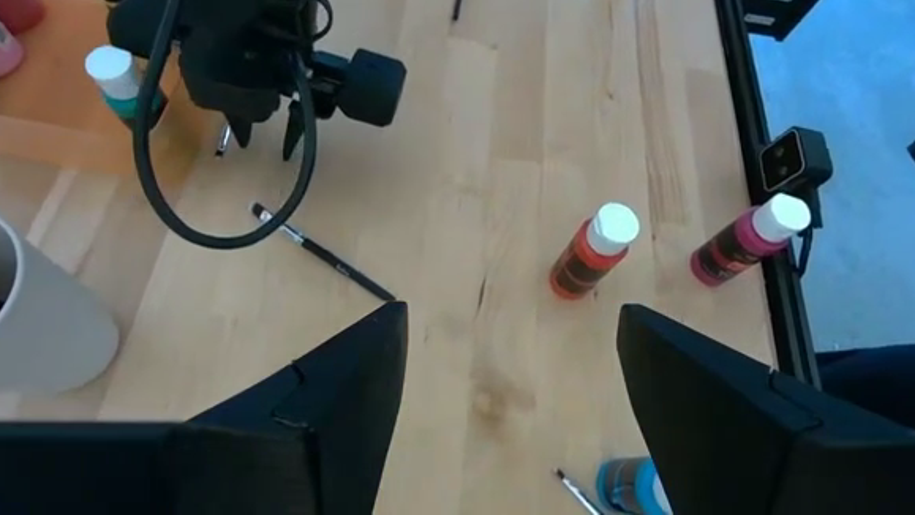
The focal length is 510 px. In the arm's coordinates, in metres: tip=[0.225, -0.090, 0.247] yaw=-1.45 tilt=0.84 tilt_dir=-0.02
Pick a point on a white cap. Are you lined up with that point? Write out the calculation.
White cap: pixel (612, 231)
Spot straight below the gripper: (425, 444)
Error right in the picture ≈ 0.101 m
Error up in the picture ≈ 0.110 m
Picture right, in the arm's axes = (cos(yaw), sin(yaw)) = (cos(-1.45), sin(-1.45)) = (0.121, -0.993)
Picture up, in the arm's axes = (-sin(yaw), cos(yaw)) = (0.993, 0.121)
Move = error right * picture right + error up * picture up = 0.101 * (0.121, -0.993) + 0.110 * (0.993, 0.121) = (0.121, -0.087) m
Target = tip + move = (0.225, -0.090) + (0.121, -0.087) = (0.346, -0.177) m
Distance to move = sqrt(0.121^2 + (-0.087)^2) = 0.149 m
Lined up (within 0.02 m)? 0.149 >= 0.02, so no
